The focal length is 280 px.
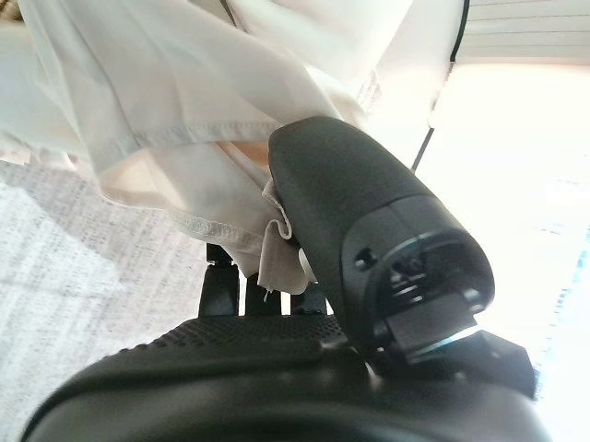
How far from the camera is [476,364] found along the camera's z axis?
50mm

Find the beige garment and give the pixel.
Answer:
[174, 100]

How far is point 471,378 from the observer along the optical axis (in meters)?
0.051
